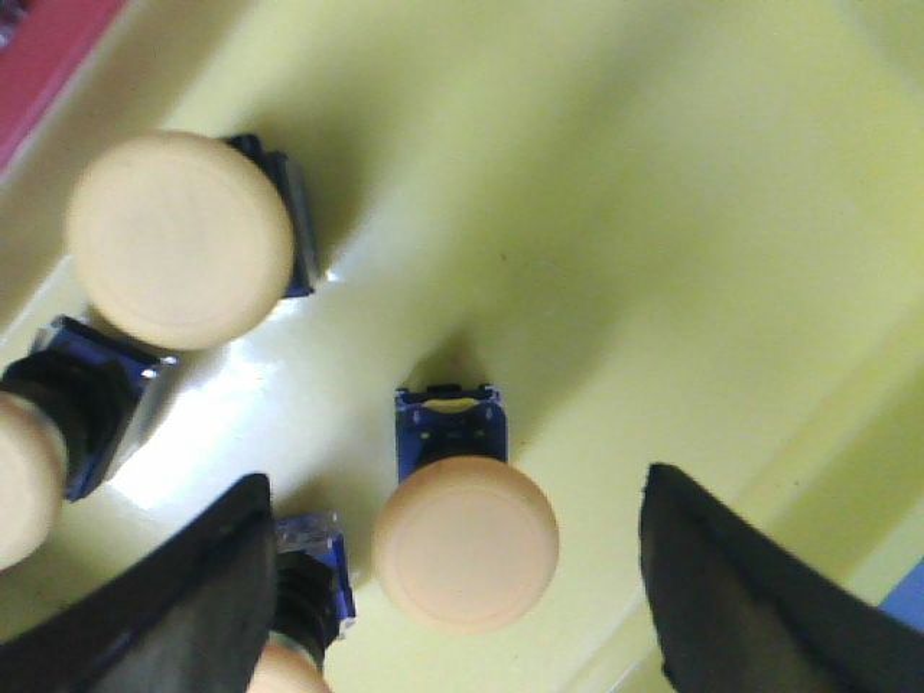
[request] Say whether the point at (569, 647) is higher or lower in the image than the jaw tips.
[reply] The point at (569, 647) is lower in the image.
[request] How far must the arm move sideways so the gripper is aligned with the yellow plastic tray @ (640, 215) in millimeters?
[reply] To be in line with the yellow plastic tray @ (640, 215), the fingertips should slide 49 mm right.
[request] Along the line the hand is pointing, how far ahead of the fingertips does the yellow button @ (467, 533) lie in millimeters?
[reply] The remaining forward travel before the fingers are even with the yellow button @ (467, 533) is 22 mm.
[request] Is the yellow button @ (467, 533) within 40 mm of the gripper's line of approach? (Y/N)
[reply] Y
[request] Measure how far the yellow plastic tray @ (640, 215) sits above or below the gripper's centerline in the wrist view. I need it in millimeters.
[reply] In the eye-in-hand camera, the up/down gap between the gripper's aim and the yellow plastic tray @ (640, 215) is 29 mm up.
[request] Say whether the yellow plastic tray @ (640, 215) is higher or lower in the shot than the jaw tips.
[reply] In the shot, the yellow plastic tray @ (640, 215) appears higher than the jaw tips.
